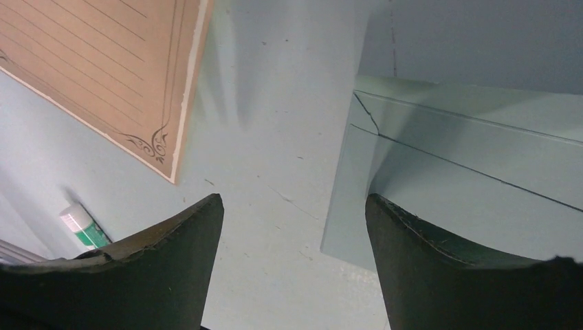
Could you estimate how far the envelope located at (474, 158) is from the camera?
Options: 0.12 metres | 0.07 metres
0.12 metres
Could you estimate how far the spot at pixel (459, 16) is from the camera?
Options: 0.09 metres | 0.15 metres | 0.06 metres
0.09 metres
Could you estimate how far the spot at pixel (366, 287) is from the camera?
Options: 0.09 metres | 0.39 metres | 0.78 metres | 0.19 metres
0.19 metres
